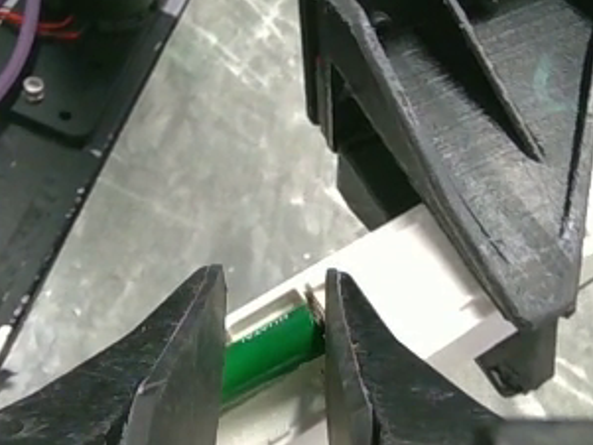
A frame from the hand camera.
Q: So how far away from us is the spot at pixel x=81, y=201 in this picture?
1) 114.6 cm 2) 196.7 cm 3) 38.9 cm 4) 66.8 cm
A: 3) 38.9 cm
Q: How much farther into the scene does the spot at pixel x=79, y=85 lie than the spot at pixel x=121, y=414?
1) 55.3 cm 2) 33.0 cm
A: 2) 33.0 cm
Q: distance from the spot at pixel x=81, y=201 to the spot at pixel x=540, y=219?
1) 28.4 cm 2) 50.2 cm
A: 1) 28.4 cm
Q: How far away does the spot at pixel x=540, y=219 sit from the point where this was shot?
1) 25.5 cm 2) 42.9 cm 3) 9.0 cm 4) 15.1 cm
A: 4) 15.1 cm
